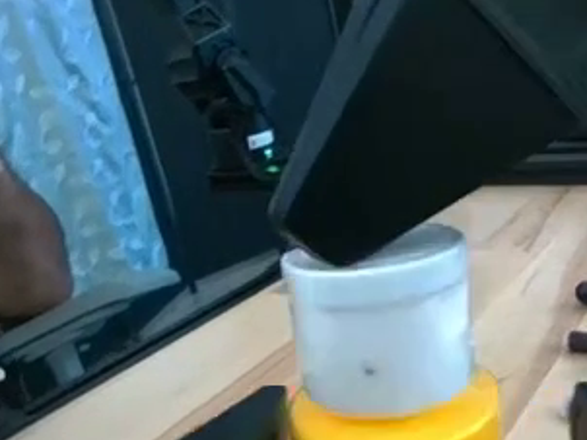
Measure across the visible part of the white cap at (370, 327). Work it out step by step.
True size ≈ 2.4 cm
Edges: (296, 340), (469, 310)
Size in pixels = sqrt((469 - 296)^2 + (340 - 310)^2) = 176 px
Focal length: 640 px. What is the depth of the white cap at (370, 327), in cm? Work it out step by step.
Depth = focal length * true size / size in pixels = 640 * 2.4 / 176 = 8.7 cm
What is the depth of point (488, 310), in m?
0.306
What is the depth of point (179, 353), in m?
0.310
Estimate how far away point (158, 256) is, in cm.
284.5
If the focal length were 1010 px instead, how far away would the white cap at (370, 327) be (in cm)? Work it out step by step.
Depth = focal length * true size / size in pixels = 1010 * 2.4 / 176 = 13.8 cm
